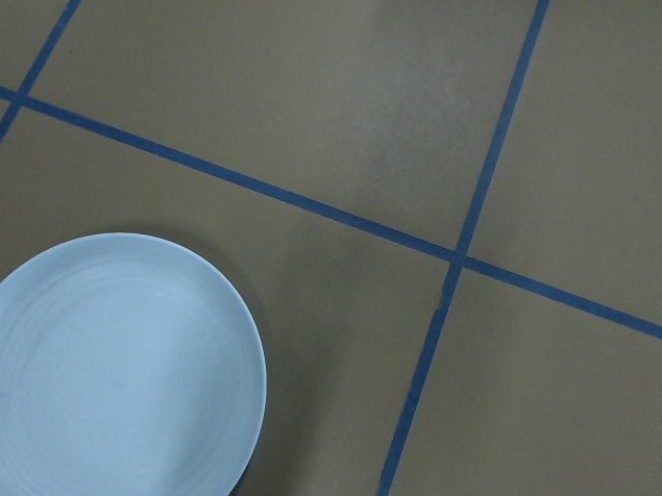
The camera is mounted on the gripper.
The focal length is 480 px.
Going by depth from the camera, is the spot at pixel x=223, y=316 the nearer one relative to the spot at pixel x=555, y=24?
A) No
B) Yes
B

For the log: distance between the spot at pixel x=483, y=460 and the spot at pixel x=97, y=83?
A) 25.5 centimetres
B) 14.4 centimetres
C) 45.2 centimetres
D) 8.1 centimetres
C

Give the 3D distance separating the spot at pixel x=336, y=78 and the spot at pixel x=50, y=463.
A) 38.8 centimetres
B) 24.2 centimetres
A

Depth check: which is nearer the camera, the spot at pixel x=483, y=460 or the spot at pixel x=336, y=78?
A) the spot at pixel x=483, y=460
B) the spot at pixel x=336, y=78
A

Farther one, the spot at pixel x=50, y=463 or the spot at pixel x=97, y=83?
A) the spot at pixel x=97, y=83
B) the spot at pixel x=50, y=463
A

Give me the depth of the spot at pixel x=222, y=222.
A) 80.1 centimetres
B) 40.5 centimetres
B

Judging from the image, how far is the spot at pixel x=223, y=316 from the spot at pixel x=222, y=222?
A) 8.0 centimetres
B) 0.9 centimetres
C) 3.9 centimetres
D) 1.9 centimetres
A

